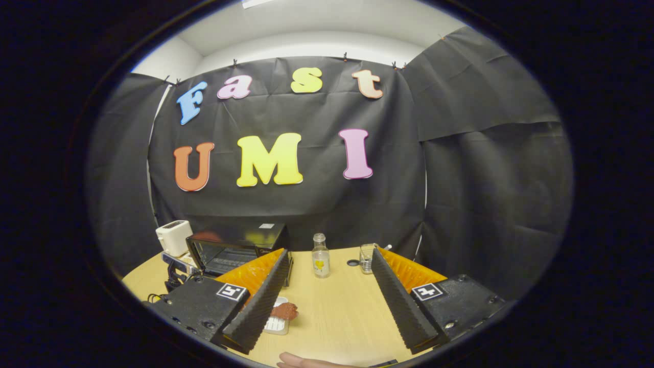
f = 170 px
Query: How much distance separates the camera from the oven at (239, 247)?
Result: 399 mm
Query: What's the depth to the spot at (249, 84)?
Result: 752 mm
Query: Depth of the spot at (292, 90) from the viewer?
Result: 803 mm
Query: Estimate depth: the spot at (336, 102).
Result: 831 mm
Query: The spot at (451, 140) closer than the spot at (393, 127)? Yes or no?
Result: yes
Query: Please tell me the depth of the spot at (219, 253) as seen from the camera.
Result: 551 mm
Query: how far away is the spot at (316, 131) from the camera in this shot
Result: 828 mm
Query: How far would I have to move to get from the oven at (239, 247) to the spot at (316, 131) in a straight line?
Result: 715 mm
